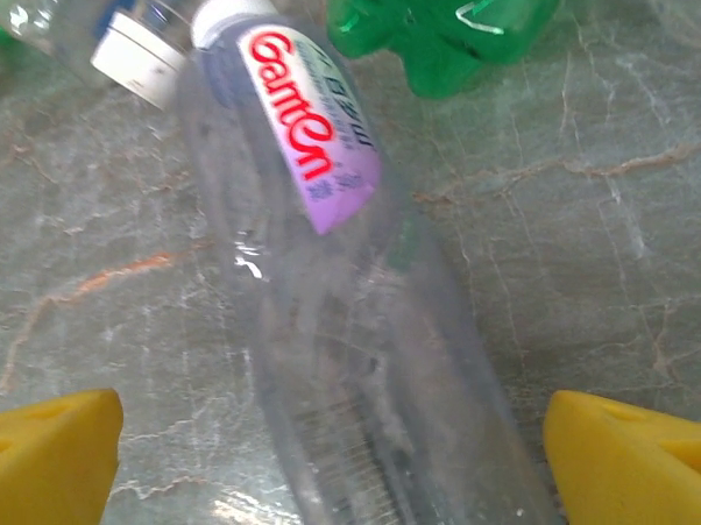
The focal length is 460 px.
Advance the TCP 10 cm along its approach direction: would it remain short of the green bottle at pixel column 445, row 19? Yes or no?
no
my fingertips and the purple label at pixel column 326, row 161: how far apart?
6 cm
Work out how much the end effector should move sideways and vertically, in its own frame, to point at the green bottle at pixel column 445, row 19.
right 3 cm and up 7 cm
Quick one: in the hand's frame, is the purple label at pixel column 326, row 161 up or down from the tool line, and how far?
up 4 cm
